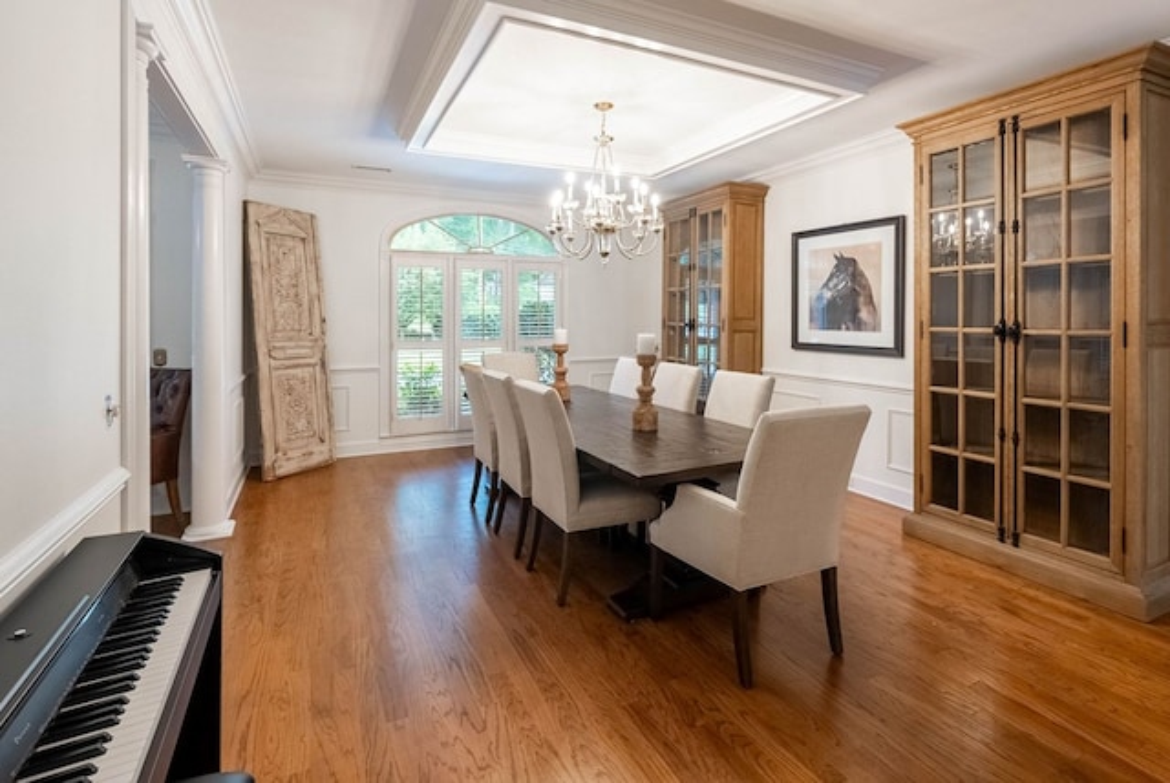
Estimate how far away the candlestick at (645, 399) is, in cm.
314.6
